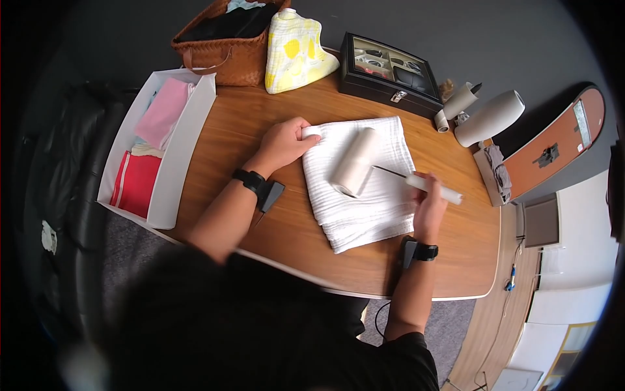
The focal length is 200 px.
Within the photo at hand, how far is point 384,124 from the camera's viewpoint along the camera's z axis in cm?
47.1

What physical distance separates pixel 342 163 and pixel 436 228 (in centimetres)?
24.4

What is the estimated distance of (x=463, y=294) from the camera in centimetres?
44.6

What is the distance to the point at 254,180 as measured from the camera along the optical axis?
0.367 meters

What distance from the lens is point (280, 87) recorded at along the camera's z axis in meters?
0.473

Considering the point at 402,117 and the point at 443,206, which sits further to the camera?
the point at 402,117

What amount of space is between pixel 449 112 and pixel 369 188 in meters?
0.448

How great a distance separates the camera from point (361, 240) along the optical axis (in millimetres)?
437

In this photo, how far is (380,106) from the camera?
54.2 centimetres

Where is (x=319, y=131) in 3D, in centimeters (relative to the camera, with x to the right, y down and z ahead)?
(0.1, -13.5, 44.0)

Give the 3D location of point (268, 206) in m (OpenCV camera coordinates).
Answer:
(-0.103, 0.032, 0.400)

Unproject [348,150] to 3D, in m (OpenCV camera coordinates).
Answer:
(0.066, -0.090, 0.438)

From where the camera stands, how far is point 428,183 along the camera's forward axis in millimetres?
350

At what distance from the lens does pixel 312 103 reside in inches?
19.67

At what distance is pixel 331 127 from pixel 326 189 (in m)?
0.145

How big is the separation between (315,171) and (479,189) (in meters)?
0.600

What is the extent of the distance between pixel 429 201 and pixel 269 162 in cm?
32.4

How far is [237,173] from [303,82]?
12.35 inches

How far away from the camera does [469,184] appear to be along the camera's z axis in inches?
21.45
